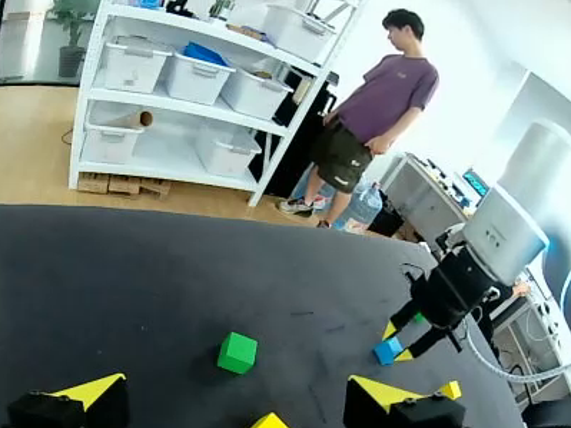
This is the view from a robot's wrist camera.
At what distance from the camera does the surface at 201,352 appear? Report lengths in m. Approximately 0.277 metres.
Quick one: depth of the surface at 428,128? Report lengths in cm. Approximately 267.4 centimetres.
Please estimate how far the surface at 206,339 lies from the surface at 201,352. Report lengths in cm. Approximately 1.8 centimetres.
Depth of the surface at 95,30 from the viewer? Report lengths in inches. Approximately 35.0 inches.
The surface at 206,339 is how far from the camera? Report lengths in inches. Approximately 11.5 inches.
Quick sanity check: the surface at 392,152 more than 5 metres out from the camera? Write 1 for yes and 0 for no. 0
